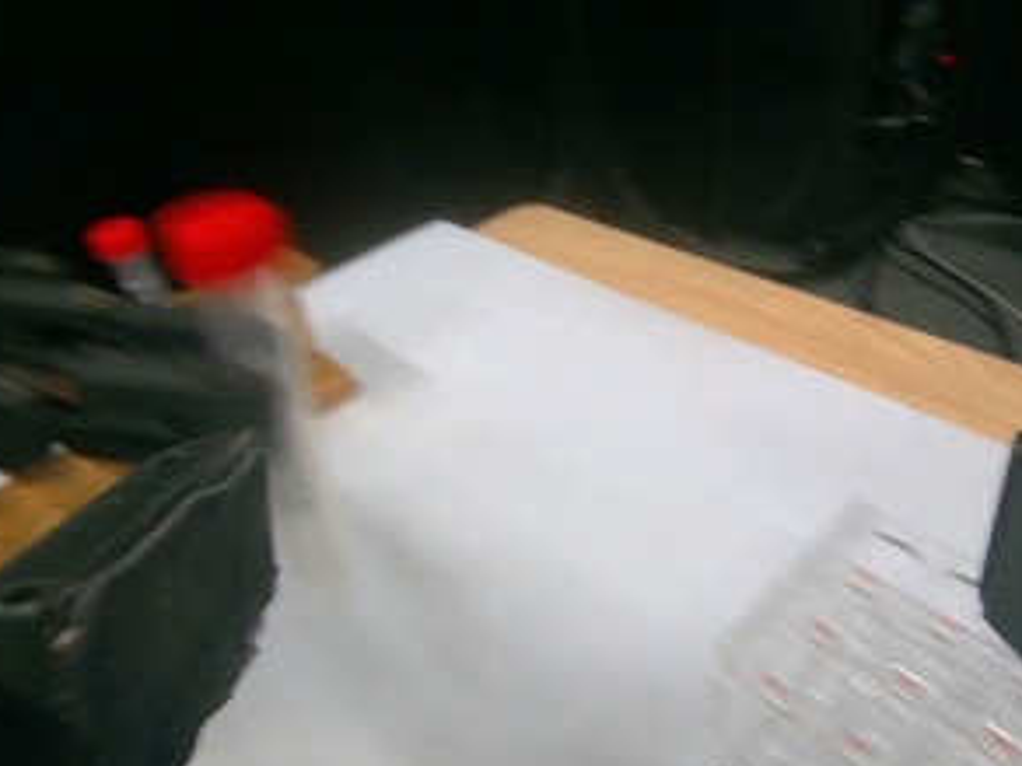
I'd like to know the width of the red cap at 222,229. About 2 centimetres.
